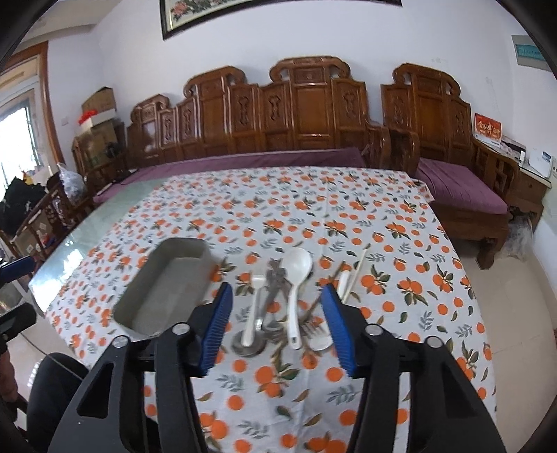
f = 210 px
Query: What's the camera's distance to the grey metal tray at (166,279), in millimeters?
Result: 377 millimeters
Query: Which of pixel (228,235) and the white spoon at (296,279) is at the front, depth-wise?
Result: The white spoon at (296,279)
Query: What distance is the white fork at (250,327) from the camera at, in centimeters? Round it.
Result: 29 centimeters
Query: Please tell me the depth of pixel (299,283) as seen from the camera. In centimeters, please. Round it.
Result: 34 centimeters
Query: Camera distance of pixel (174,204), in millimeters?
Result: 641 millimeters
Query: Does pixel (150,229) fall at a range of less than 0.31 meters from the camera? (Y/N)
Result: N
